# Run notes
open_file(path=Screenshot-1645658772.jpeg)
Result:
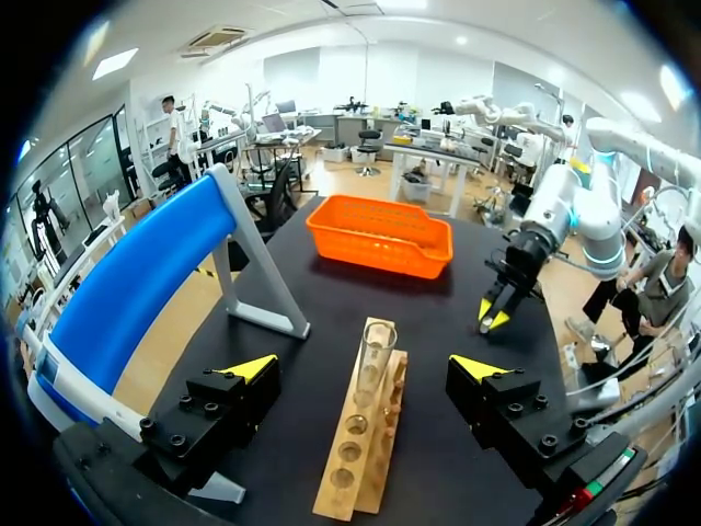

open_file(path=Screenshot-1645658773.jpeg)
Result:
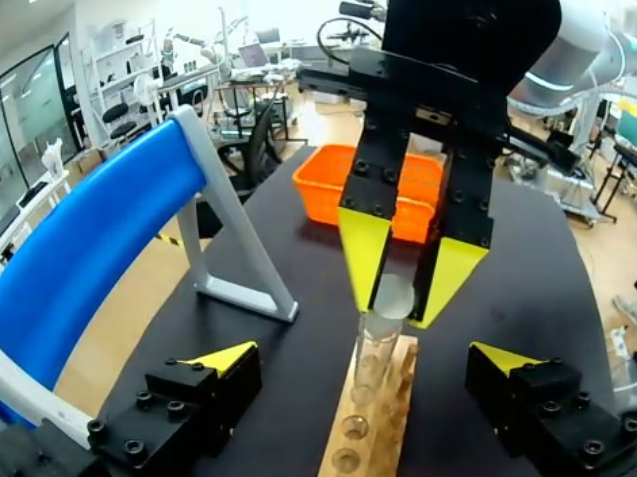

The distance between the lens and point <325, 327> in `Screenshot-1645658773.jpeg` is 35.7 cm.
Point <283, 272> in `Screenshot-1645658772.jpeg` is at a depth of 47.0 cm.
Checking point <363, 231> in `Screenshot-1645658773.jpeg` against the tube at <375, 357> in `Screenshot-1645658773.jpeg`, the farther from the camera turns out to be the tube at <375, 357> in `Screenshot-1645658773.jpeg`.
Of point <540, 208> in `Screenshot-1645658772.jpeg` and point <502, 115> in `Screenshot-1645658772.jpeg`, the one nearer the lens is point <540, 208> in `Screenshot-1645658772.jpeg`.
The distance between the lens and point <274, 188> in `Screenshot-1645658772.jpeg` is 85.7 cm.
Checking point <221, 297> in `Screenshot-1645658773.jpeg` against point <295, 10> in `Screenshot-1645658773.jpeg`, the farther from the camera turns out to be point <295, 10> in `Screenshot-1645658773.jpeg`.
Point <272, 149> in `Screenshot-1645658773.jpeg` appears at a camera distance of 129.8 cm.
